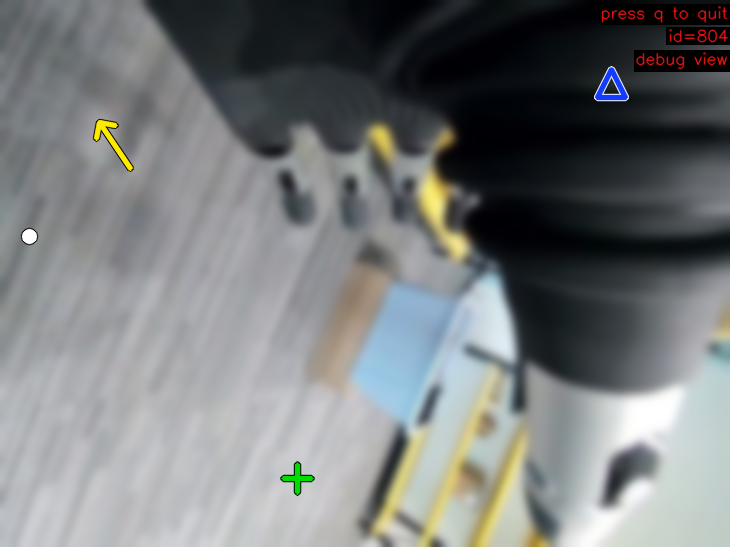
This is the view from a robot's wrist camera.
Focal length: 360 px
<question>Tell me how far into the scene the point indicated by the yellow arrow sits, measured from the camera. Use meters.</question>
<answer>0.468 m</answer>
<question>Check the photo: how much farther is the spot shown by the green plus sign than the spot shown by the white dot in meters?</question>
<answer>0.798 m</answer>
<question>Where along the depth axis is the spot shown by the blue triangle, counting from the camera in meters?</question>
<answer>0.043 m</answer>
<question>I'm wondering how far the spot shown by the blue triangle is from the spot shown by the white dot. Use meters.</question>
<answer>0.631 m</answer>
